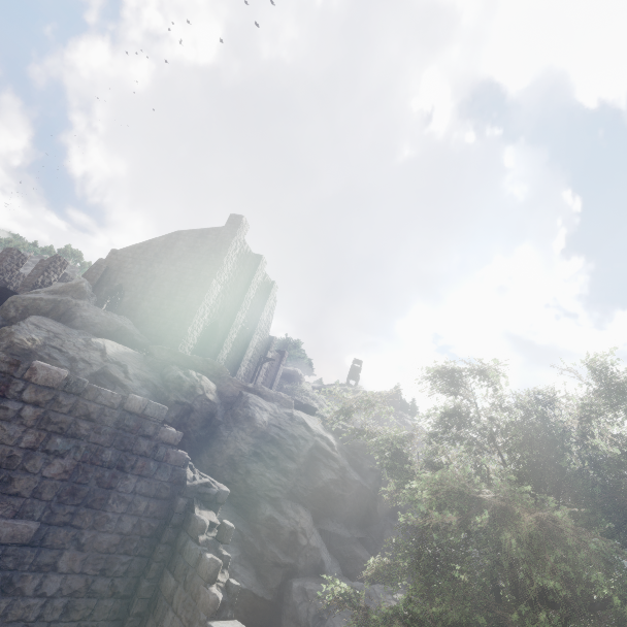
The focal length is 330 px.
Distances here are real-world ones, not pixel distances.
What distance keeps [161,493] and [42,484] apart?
258cm

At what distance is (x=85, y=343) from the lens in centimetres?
1611

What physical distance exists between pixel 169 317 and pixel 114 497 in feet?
56.1

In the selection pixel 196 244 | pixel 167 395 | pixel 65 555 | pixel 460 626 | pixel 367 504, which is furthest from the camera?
pixel 196 244

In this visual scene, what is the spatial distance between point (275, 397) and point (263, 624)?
32.6 ft

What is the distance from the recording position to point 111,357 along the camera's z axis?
15841 millimetres

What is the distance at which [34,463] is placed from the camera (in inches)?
278

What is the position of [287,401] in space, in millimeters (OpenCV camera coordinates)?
(-1589, 5366, 20028)

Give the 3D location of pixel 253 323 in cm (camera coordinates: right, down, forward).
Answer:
(-591, 99, 3249)

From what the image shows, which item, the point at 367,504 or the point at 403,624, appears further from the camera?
the point at 367,504

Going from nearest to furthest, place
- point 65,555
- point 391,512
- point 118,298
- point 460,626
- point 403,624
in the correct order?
point 460,626 → point 403,624 → point 65,555 → point 391,512 → point 118,298

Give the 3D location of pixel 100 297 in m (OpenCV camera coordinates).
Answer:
(-16.26, -1.20, 25.54)

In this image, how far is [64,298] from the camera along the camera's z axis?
703 inches

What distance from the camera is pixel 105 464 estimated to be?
311 inches

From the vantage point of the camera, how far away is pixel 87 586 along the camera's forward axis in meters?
7.39

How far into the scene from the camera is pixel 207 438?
16.5 meters

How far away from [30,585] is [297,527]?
9.60 meters

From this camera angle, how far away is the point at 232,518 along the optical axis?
14.1 metres

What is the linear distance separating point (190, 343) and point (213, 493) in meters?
15.3

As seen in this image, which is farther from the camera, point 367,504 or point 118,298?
point 118,298

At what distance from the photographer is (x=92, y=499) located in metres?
7.66

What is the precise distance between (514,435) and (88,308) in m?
20.6

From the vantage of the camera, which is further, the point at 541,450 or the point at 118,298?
the point at 118,298
